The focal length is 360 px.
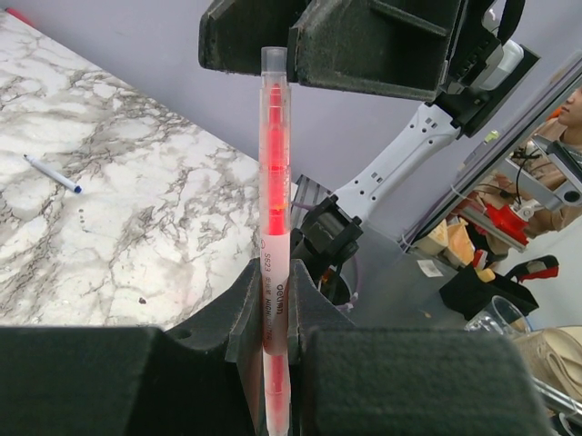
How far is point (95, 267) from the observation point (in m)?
0.426

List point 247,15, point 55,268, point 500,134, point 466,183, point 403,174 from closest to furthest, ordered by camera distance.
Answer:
point 247,15, point 55,268, point 403,174, point 500,134, point 466,183

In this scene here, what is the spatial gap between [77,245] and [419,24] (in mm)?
448

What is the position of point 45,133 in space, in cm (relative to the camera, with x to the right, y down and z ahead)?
(-37.7, -13.6, 53.5)

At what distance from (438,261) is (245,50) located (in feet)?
2.964

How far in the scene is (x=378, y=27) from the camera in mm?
108

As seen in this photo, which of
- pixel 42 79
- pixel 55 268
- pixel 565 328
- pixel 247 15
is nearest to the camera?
pixel 247 15

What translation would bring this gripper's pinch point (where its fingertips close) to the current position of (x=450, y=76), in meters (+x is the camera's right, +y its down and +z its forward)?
(0.120, -0.124, 0.106)

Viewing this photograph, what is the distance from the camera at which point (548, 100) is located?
0.640m

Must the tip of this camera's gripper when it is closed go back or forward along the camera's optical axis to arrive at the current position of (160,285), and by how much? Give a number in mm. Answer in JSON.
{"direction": "forward", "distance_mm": 305}

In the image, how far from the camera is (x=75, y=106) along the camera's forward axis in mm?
615

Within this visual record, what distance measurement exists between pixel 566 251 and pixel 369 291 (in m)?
2.392

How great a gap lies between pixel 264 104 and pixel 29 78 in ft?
2.311

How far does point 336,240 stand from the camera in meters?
0.504

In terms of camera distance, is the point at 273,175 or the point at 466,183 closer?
the point at 273,175

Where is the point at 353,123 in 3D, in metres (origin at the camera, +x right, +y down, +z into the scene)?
(0.126, -0.212, 0.758)

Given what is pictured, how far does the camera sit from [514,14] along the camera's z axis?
260 millimetres

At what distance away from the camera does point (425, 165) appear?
781mm

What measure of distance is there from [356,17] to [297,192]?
2.290 feet

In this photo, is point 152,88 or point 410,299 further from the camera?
point 152,88

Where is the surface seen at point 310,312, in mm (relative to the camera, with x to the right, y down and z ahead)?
(4, 23, 90)

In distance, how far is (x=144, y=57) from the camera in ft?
2.463

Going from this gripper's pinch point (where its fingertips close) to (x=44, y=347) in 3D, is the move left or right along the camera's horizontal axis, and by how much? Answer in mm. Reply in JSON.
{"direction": "left", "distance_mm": 17}

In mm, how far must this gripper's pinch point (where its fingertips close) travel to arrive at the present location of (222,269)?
393

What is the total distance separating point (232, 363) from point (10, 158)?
0.554 meters

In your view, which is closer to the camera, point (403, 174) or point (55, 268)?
point (55, 268)

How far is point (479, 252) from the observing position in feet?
2.437
